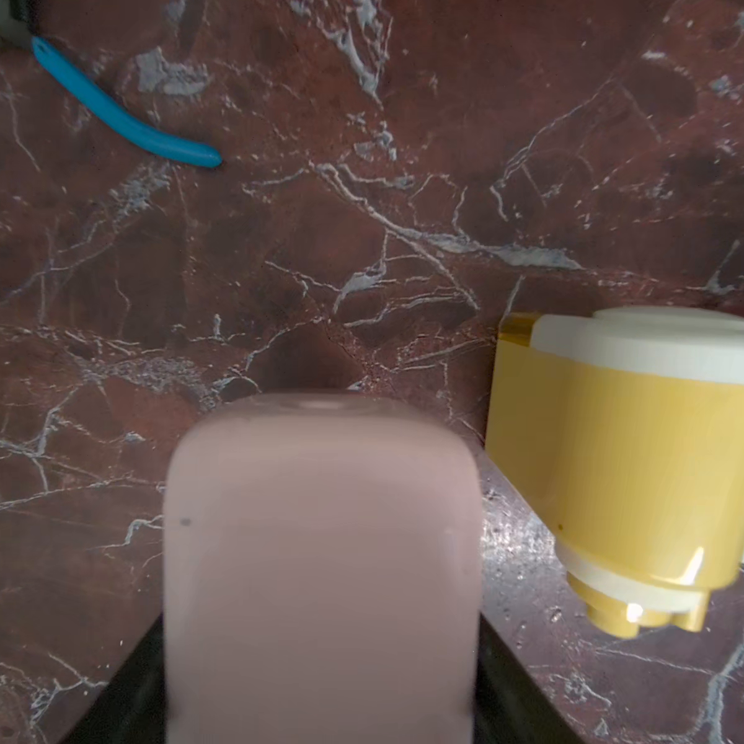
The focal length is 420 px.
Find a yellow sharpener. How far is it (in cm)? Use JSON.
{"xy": [638, 398], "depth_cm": 10.2}
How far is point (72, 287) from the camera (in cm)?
19.2
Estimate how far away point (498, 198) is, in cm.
17.1
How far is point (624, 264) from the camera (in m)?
0.171
